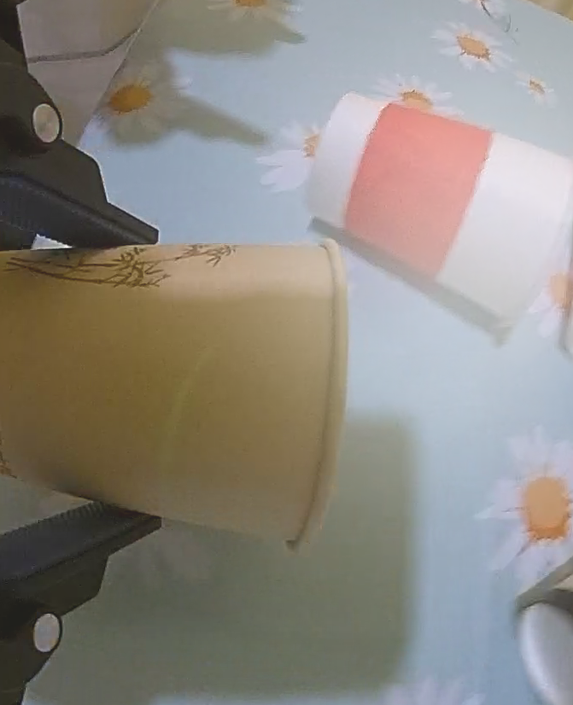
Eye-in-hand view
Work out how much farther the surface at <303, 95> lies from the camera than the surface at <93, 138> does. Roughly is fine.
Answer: 33 mm.
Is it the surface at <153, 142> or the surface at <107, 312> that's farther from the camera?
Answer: The surface at <153, 142>.
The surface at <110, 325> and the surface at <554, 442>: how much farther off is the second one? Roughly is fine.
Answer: 107 mm.
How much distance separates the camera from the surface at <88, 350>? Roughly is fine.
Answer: 86 mm.
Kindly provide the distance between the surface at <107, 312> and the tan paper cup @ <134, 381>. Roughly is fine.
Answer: 14 mm.
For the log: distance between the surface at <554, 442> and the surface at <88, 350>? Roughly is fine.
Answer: 185 mm.
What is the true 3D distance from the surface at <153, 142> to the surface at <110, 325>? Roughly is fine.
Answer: 163 mm.
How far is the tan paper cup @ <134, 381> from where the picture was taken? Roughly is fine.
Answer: 85 mm.
